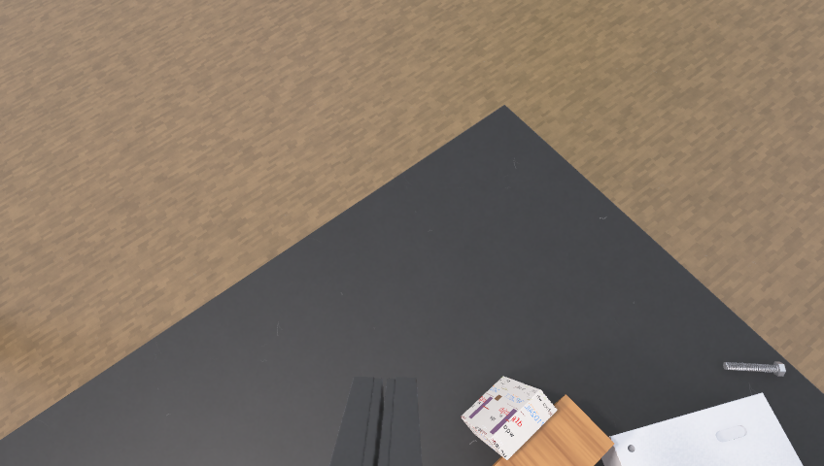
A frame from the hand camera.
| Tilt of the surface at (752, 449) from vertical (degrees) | 90 |
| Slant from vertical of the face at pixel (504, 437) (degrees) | 67 |
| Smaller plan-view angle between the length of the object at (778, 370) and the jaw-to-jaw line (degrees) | 4 |
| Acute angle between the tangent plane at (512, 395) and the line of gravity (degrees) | 23 |
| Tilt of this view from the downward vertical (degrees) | 27 |
